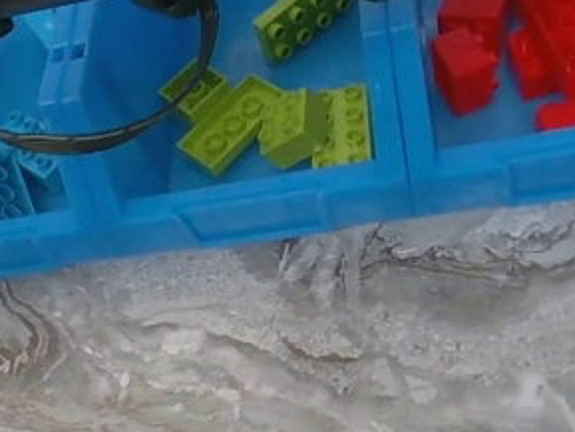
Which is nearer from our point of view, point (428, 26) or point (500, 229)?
point (500, 229)

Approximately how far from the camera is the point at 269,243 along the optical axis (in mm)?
431

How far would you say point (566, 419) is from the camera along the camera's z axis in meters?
0.34

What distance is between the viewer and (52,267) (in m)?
0.43

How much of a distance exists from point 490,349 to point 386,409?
0.179 ft

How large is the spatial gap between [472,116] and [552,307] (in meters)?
0.12

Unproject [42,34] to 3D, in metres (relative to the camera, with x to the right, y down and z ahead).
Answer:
(-0.168, -0.124, 0.531)

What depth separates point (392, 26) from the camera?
0.34 m

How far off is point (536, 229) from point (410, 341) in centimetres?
8.3

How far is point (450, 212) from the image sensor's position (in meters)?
0.39

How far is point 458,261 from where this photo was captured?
1.309ft

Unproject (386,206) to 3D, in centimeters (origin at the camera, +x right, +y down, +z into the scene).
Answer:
(4.6, -0.4, 38.5)

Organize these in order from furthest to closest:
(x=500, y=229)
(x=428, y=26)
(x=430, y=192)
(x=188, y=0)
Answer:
1. (x=428, y=26)
2. (x=500, y=229)
3. (x=430, y=192)
4. (x=188, y=0)

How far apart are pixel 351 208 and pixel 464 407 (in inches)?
4.18

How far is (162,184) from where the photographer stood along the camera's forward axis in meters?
0.45

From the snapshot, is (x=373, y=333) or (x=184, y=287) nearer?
(x=373, y=333)

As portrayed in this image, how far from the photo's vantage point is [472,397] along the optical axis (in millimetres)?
358

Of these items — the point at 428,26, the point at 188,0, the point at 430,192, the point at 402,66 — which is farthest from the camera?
the point at 428,26

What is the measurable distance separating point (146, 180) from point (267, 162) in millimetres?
73

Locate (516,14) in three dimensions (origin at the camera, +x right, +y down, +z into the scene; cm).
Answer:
(12.0, -10.6, 45.5)

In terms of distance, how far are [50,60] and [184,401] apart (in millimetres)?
183

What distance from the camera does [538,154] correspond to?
0.36 m

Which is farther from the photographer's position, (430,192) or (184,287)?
(184,287)
